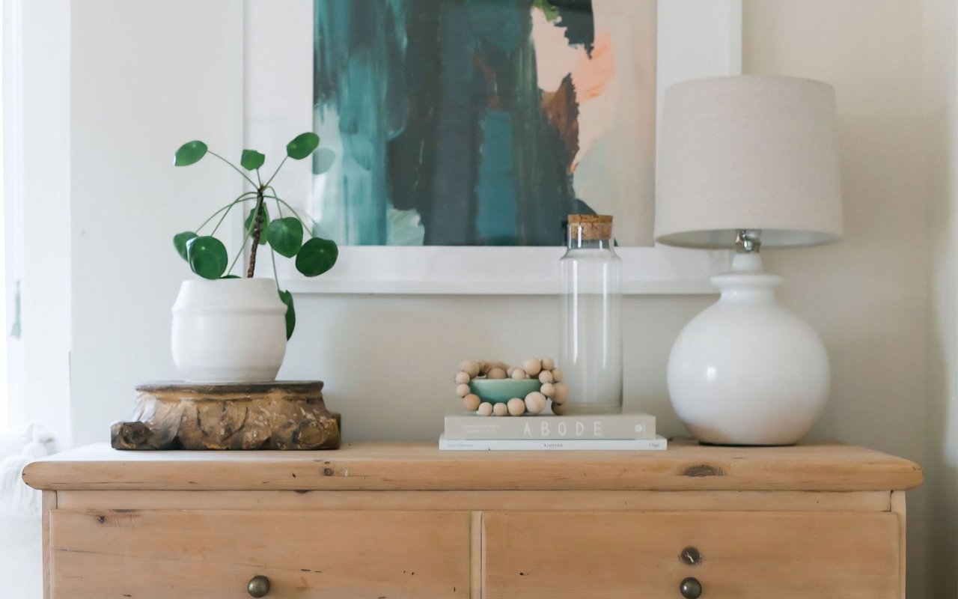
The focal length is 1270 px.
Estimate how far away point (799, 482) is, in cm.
157.2
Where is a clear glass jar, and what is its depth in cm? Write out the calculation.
Location: (592, 317)
Opposite edges: (590, 215), (594, 412)
Apparent size = √((594 - 590)² + (412 - 215)²) = 197 px
Physical size ≈ 28.7 cm
Depth = focal length · physical size / apparent size = 1270 · 28.7 / 197 = 185.0 cm
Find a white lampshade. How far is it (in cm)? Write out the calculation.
Location: (749, 163)
Opposite edges: (657, 174), (837, 153)
Apparent size = √((837 - 657)² + (174 - 153)²) = 181 px
Physical size ≈ 24.3 cm
Depth = focal length · physical size / apparent size = 1270 · 24.3 / 181 = 170.5 cm
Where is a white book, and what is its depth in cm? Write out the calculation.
Location: (551, 444)
Opposite edges: (438, 444), (664, 444)
Apparent size = 664 - 438 = 226 px
Physical size ≈ 29.5 cm
Depth = focal length · physical size / apparent size = 1270 · 29.5 / 226 = 165.8 cm
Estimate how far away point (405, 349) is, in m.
1.961
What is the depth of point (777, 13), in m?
1.977
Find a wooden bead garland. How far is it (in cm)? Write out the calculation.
Location: (517, 374)
Opposite edges: (456, 383), (568, 390)
Apparent size = √((568 - 456)² + (390 - 383)²) = 112 px
Physical size ≈ 15.2 cm
Depth = focal length · physical size / apparent size = 1270 · 15.2 / 112 = 172.4 cm
